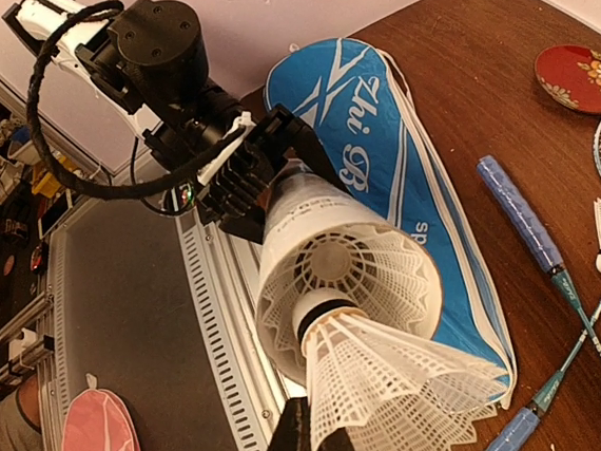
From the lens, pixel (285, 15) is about 63.8 centimetres away.
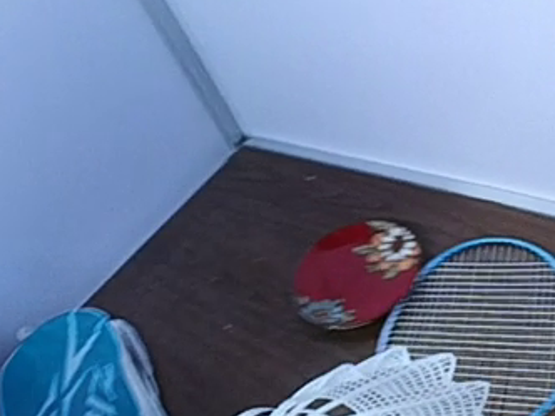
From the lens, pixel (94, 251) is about 92.1 centimetres away.
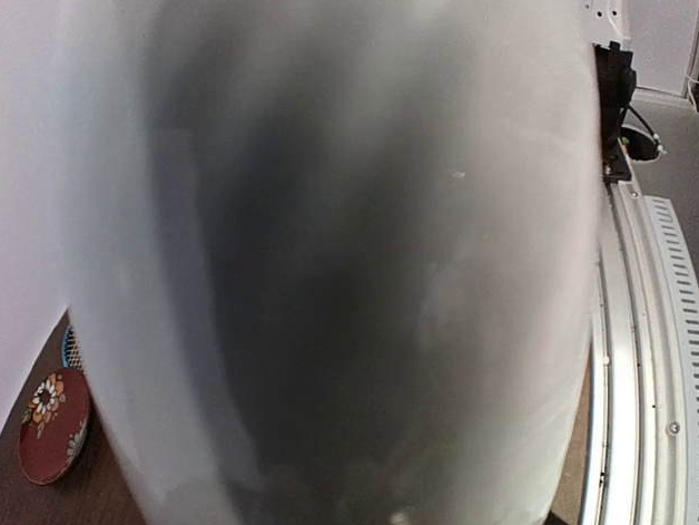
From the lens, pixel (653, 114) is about 44.2 centimetres away.
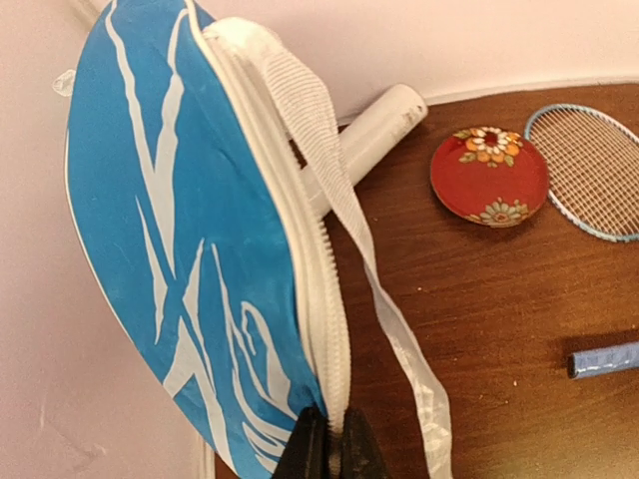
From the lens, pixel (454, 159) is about 41.9 centimetres away.
